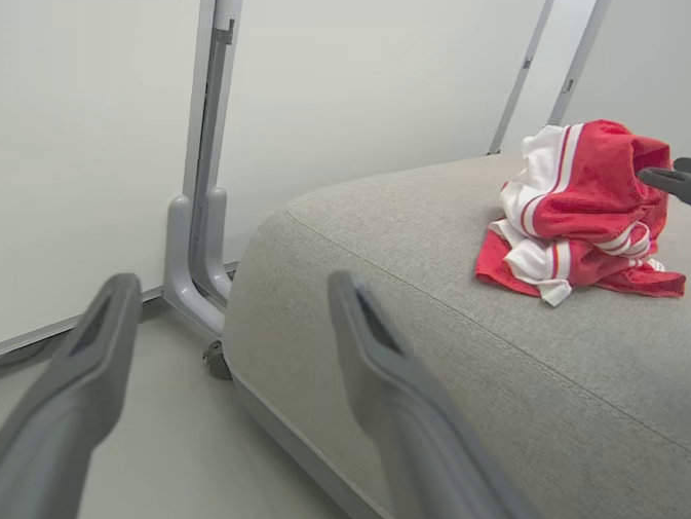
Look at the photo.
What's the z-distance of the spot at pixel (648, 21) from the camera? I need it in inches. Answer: 50.7
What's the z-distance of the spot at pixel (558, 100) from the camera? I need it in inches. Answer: 58.3
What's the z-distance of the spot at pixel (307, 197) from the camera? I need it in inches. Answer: 23.9
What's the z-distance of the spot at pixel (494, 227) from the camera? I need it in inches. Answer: 20.0
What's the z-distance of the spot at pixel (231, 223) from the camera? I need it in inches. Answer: 35.4
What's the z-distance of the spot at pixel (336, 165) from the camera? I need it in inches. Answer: 42.2
